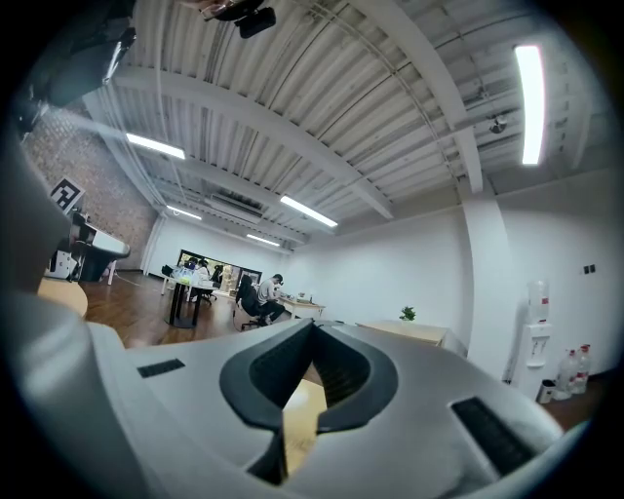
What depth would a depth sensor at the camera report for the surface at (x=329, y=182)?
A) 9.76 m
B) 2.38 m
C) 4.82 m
B) 2.38 m
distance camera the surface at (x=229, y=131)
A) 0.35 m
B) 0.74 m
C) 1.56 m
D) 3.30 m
C) 1.56 m
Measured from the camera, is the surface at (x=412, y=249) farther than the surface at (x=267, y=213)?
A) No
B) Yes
A) No
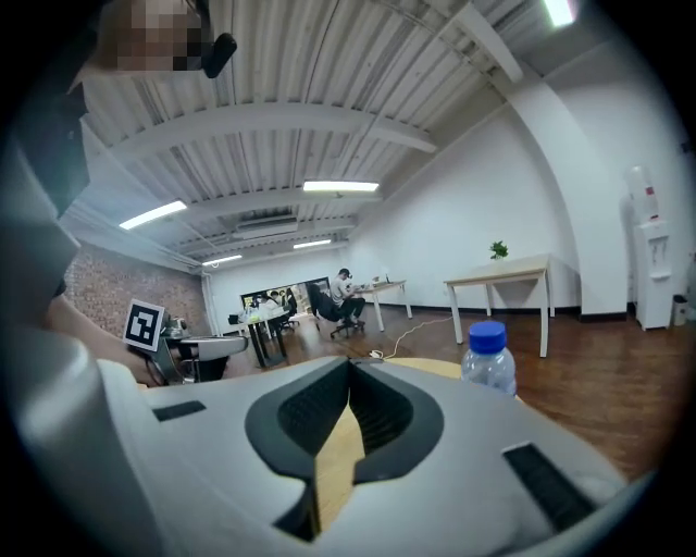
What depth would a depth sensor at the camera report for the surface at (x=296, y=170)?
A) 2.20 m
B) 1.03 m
A) 2.20 m
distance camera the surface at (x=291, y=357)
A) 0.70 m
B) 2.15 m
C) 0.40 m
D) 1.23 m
B) 2.15 m
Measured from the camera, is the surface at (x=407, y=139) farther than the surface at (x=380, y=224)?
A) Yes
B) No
B) No
